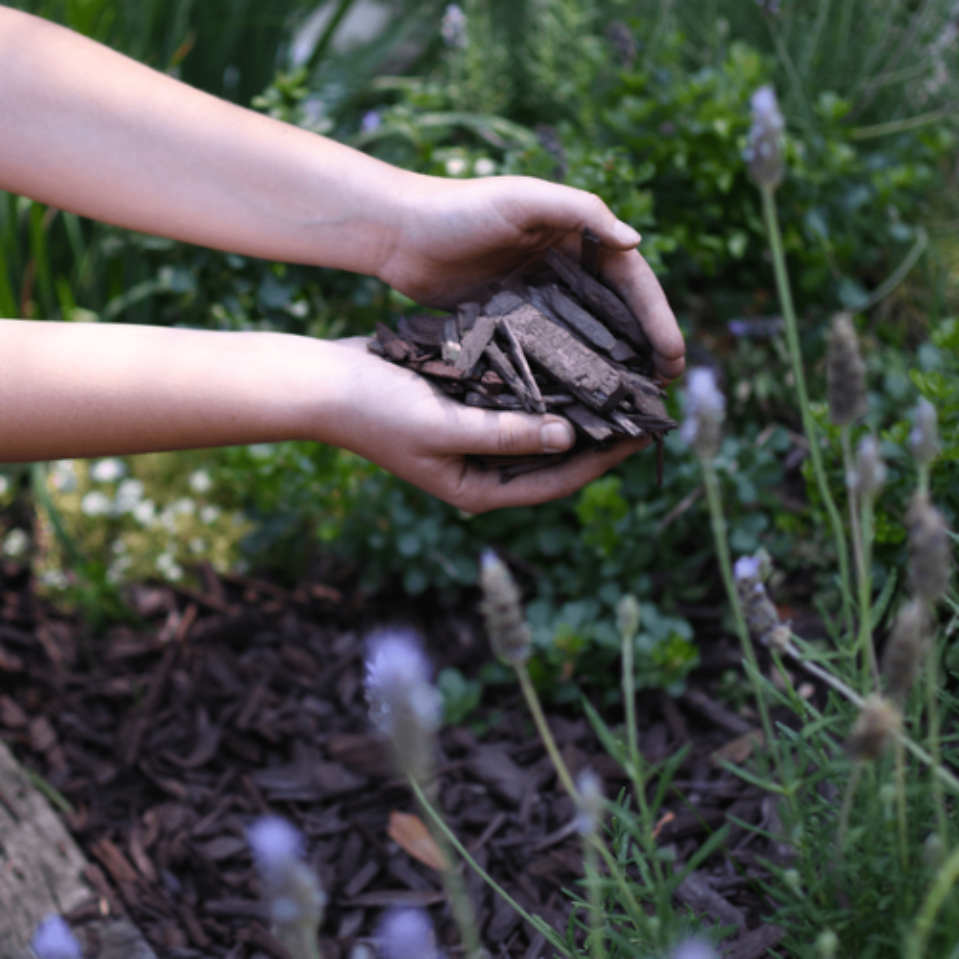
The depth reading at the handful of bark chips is 626 mm.
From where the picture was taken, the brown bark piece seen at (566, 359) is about 623 mm away.
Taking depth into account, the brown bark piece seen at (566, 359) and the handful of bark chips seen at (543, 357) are 12 mm apart.
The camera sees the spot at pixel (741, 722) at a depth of 688 mm.
